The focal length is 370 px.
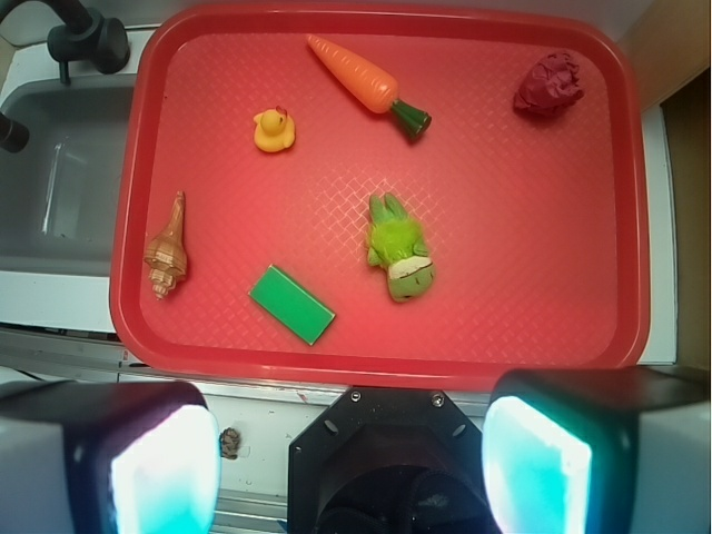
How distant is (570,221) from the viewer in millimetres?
279

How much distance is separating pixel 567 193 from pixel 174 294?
0.321m

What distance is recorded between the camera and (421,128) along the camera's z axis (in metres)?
0.265

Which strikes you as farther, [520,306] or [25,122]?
[25,122]

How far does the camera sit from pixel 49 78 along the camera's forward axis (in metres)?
0.321

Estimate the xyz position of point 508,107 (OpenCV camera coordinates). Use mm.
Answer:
(138, -134, 289)

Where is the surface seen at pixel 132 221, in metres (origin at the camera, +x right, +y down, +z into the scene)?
(-0.163, -0.040, 0.285)

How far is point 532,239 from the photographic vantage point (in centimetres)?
27.9

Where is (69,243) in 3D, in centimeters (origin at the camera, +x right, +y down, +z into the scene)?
(-23.3, -2.5, 30.5)

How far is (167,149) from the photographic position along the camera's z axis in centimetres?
29.7

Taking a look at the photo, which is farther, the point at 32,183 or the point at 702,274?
the point at 32,183

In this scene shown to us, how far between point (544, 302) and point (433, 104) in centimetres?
17.9

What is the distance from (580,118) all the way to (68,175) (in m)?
0.442

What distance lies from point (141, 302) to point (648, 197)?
42.2cm

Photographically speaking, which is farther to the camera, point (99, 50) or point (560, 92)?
point (99, 50)

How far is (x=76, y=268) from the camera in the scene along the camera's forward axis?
0.303 meters

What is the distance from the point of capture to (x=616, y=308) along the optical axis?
0.272 metres

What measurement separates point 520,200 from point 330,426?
22.3 cm

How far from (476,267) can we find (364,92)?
0.158 m

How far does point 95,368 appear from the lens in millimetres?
292

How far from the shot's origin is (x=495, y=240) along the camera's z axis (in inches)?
11.00
